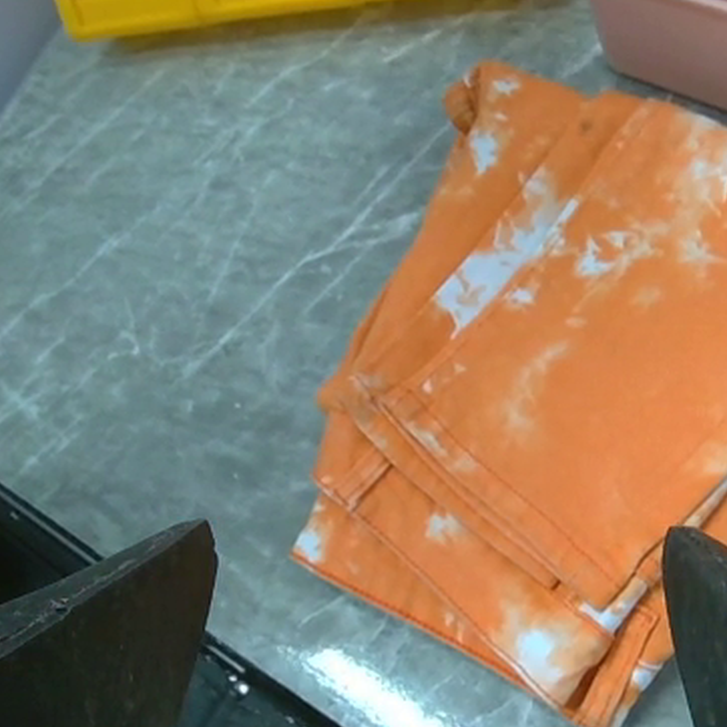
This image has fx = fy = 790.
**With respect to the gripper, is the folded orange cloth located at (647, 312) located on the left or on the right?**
Right

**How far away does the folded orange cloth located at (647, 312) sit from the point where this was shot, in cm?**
About 37.7 cm

